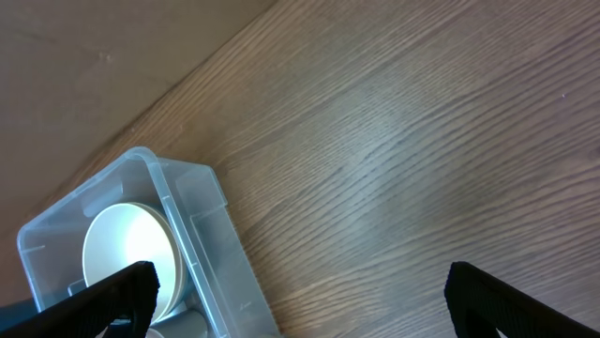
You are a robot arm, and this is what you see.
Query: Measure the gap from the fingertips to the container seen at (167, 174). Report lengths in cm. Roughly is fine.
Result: 30
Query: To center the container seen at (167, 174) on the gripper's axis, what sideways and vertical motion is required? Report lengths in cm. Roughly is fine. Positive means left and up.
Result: 15, -8
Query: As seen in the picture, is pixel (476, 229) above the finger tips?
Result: yes
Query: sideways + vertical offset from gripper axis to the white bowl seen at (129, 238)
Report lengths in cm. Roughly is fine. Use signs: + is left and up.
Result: 25, -21
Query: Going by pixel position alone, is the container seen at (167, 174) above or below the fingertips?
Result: above
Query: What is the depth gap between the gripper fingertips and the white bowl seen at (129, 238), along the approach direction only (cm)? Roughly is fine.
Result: 29
